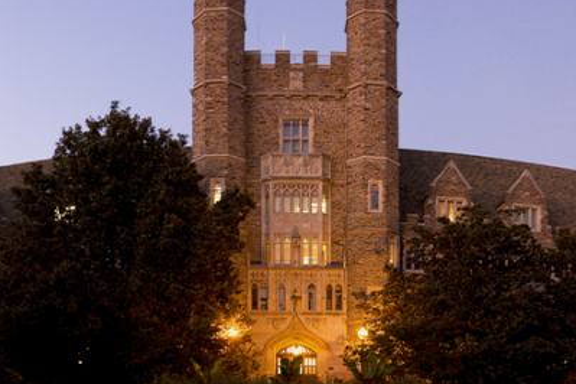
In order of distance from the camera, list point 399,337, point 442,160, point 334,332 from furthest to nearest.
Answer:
point 442,160, point 334,332, point 399,337

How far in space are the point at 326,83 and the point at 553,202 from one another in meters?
14.8

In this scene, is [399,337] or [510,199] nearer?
[399,337]

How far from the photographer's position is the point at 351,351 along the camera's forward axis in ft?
149

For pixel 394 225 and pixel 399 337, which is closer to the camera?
pixel 399 337

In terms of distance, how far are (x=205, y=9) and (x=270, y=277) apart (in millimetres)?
14062

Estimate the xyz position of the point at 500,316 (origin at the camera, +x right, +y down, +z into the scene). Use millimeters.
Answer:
(7686, 4522, 36625)

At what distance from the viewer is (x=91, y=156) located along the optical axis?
128 ft

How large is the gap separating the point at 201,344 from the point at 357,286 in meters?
12.5

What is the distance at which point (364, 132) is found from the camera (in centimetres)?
5073

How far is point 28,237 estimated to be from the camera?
37.8 metres

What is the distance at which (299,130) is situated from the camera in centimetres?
5209

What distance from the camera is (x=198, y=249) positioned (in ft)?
124

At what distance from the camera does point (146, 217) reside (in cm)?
3778

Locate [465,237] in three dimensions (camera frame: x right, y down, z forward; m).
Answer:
(6.88, 1.76, 39.19)

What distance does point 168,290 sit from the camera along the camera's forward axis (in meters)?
37.2

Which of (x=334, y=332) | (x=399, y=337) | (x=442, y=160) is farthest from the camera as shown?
(x=442, y=160)

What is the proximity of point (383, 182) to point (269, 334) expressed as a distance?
9343mm

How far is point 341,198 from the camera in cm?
5127

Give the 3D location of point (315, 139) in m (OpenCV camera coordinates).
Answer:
(1.41, -2.71, 51.96)

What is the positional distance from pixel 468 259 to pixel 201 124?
57.9 ft

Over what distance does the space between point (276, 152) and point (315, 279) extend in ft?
22.0

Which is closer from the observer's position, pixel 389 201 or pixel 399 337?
pixel 399 337
